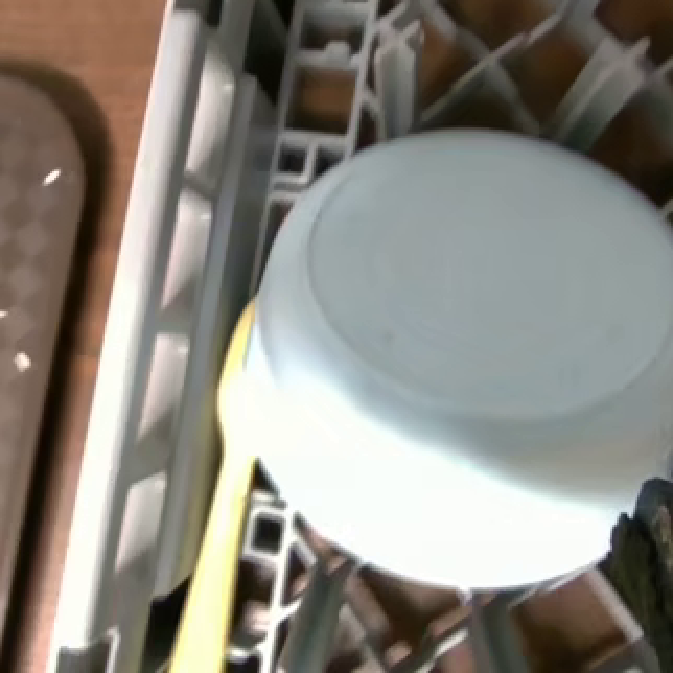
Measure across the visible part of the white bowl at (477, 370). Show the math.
Real size ≈ 10.5 cm
Edges: (420, 579), (530, 141)
Size in pixels = √((530 - 420)² + (579 - 141)²) = 452 px
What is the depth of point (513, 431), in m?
0.130
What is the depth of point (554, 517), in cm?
13.8
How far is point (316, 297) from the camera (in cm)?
14.7
